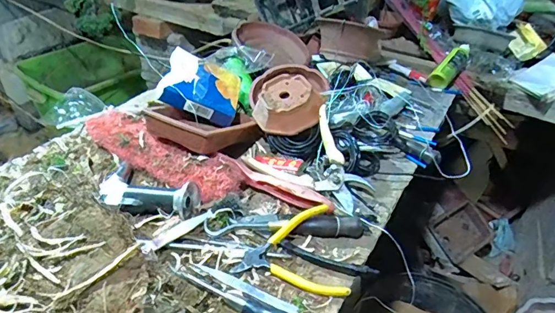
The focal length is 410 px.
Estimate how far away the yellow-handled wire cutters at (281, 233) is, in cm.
44.2
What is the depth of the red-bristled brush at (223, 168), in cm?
53.5
